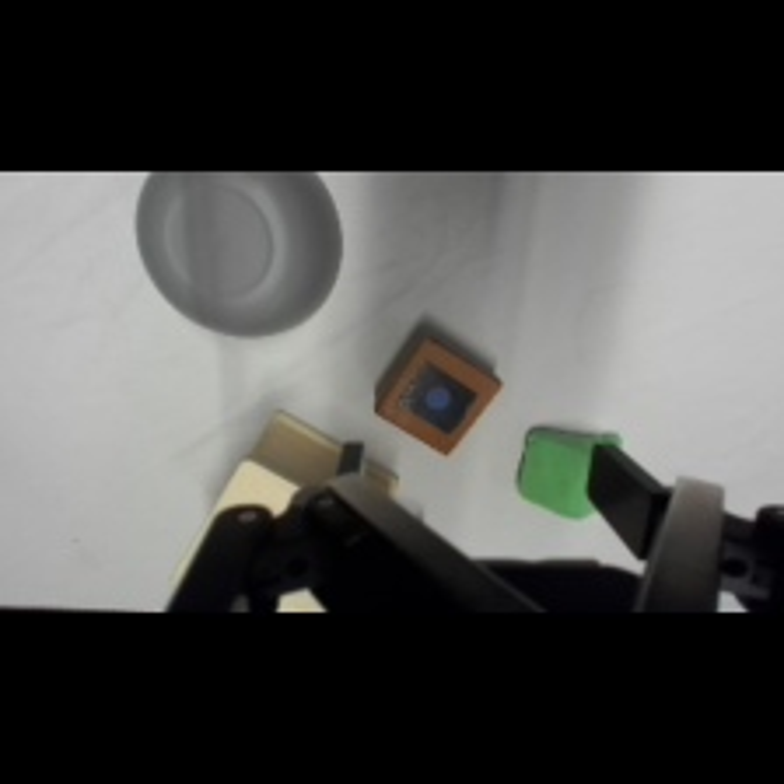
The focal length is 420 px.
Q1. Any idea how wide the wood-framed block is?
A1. 8.8cm

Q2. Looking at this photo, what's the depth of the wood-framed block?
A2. 39.8cm

